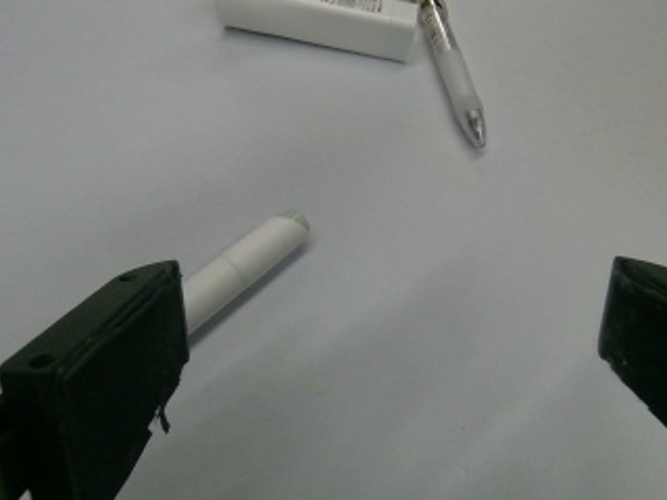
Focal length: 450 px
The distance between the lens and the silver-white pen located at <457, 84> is 194 mm.
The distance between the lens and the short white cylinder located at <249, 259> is 134 mm.
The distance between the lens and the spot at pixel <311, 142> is 177 mm.
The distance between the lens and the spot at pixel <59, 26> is 205 mm.
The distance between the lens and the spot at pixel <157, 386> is 78 mm.
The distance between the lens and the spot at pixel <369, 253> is 152 mm.
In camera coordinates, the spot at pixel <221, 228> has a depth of 153 mm.
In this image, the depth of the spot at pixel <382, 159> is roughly 176 mm.
